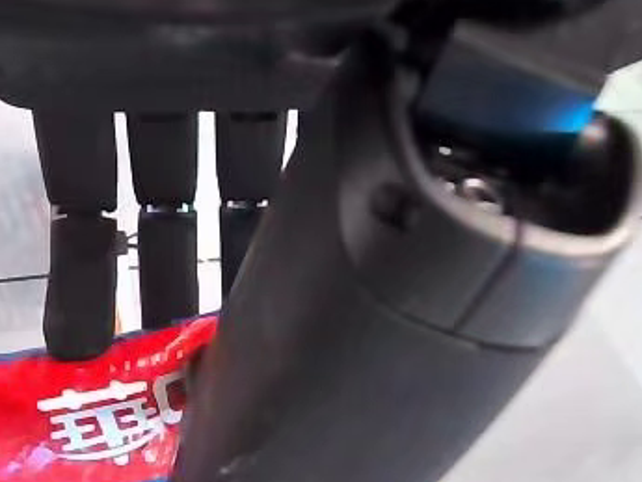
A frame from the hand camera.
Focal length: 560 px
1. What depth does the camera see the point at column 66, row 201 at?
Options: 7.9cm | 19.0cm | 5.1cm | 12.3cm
12.3cm
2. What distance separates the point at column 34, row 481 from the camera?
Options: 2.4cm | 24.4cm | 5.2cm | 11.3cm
11.3cm
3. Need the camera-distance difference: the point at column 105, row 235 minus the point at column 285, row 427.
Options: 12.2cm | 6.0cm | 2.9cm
6.0cm
